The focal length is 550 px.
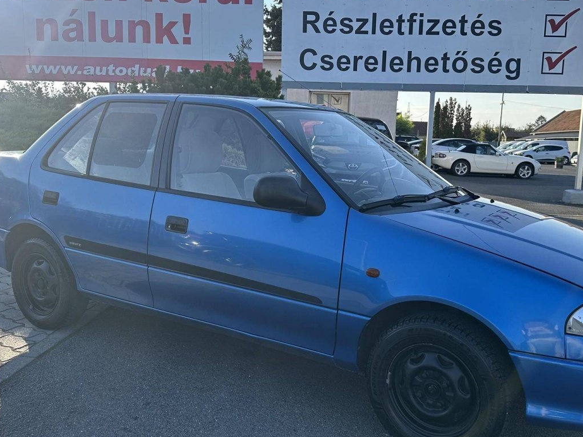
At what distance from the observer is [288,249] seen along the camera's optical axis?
2.81m

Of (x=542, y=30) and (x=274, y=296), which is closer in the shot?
(x=274, y=296)

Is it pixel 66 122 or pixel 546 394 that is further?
pixel 66 122

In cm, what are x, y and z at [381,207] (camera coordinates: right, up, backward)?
(47, 6, -285)

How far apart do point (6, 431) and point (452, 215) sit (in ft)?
8.24

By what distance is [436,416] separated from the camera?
252cm

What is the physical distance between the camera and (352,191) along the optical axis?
2.89 m

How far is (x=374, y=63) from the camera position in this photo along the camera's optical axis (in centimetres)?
1108

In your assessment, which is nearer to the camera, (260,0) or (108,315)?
(108,315)

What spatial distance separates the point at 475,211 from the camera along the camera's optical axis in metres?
3.07

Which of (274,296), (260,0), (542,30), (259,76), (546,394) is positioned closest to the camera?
(546,394)

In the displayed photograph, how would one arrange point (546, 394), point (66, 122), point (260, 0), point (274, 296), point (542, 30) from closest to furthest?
point (546, 394) < point (274, 296) < point (66, 122) < point (542, 30) < point (260, 0)

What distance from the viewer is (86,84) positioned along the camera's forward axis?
1365cm

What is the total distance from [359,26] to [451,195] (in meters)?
8.43

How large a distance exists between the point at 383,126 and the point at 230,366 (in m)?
16.5

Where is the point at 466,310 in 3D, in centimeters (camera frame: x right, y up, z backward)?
(76, -40, -235)

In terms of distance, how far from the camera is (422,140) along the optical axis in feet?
86.1

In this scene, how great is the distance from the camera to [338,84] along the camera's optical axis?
11.3 metres

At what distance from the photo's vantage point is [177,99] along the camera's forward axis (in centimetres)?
356

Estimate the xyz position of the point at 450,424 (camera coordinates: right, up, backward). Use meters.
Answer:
(0.74, -0.96, -2.51)

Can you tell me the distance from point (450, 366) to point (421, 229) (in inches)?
25.6

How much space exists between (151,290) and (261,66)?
11.6m

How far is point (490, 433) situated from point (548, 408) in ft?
0.91
